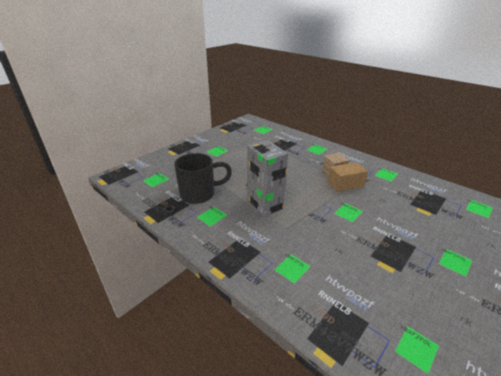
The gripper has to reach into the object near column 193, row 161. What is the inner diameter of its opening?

6.6 centimetres

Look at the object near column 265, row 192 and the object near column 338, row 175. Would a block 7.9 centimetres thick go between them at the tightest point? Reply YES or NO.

YES

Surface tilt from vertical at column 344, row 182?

0°

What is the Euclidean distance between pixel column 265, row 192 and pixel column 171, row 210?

17.8 centimetres

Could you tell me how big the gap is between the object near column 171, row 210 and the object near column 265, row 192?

13.8 centimetres

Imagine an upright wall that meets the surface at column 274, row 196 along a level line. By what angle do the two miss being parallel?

0°

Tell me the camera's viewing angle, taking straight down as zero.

55°

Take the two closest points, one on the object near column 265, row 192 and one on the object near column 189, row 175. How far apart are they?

4.6 centimetres

